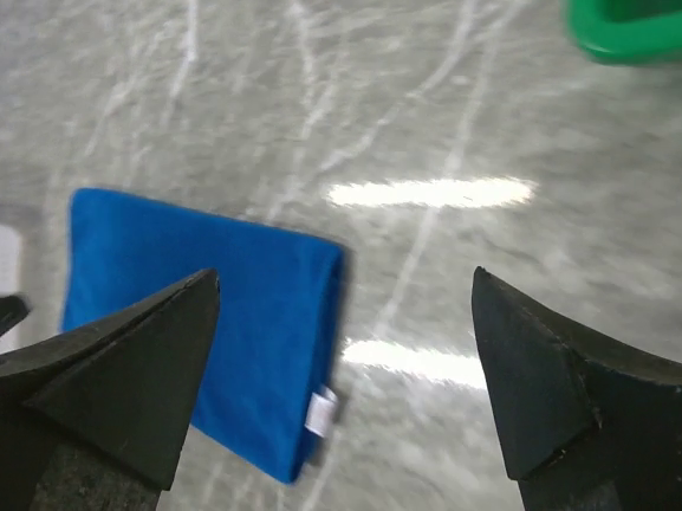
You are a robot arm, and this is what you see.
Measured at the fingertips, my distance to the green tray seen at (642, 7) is 18.4 centimeters.
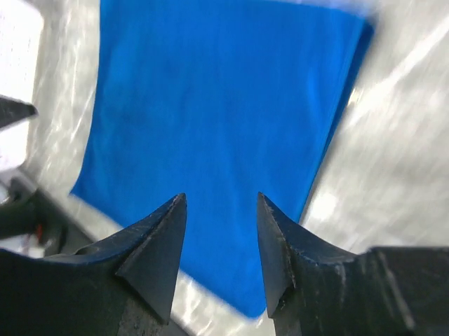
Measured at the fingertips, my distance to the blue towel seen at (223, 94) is 14.5 centimeters.
